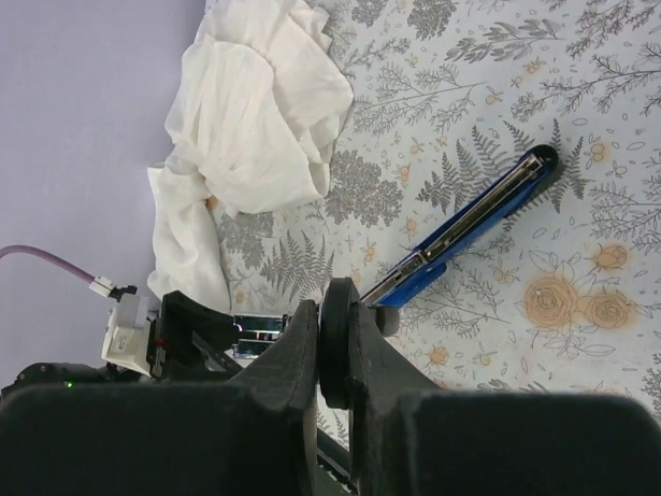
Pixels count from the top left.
the stapler at x=474, y=223 depth from viewpoint - 36 cm
the spot at pixel x=261, y=10 camera range - 60 cm
distance camera to the spot at pixel x=630, y=43 - 31 cm
